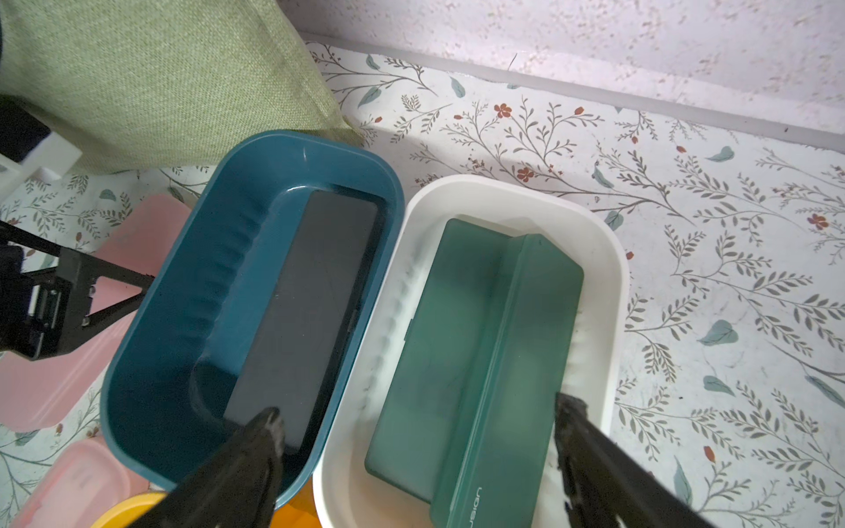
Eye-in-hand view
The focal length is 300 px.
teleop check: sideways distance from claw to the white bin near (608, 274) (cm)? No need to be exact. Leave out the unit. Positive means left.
-14
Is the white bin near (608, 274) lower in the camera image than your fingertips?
Nope.
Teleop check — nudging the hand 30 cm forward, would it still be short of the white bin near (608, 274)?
Nope.
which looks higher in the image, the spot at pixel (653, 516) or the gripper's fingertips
The gripper's fingertips.
